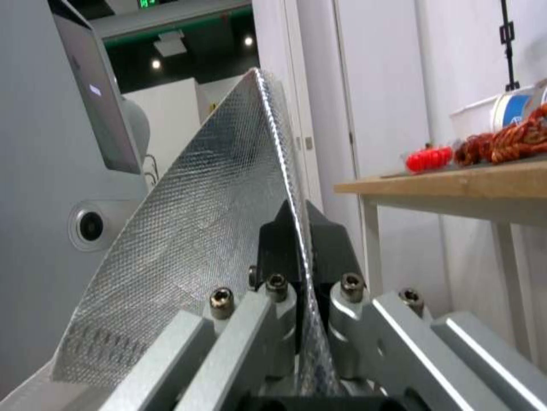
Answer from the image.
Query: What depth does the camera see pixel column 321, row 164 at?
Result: 1.333 meters
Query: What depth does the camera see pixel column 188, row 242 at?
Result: 0.160 meters
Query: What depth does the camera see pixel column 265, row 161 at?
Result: 0.159 meters
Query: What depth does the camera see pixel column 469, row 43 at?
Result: 1.073 meters
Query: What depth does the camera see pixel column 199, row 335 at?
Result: 0.076 meters
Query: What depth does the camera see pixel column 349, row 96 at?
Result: 1.309 meters
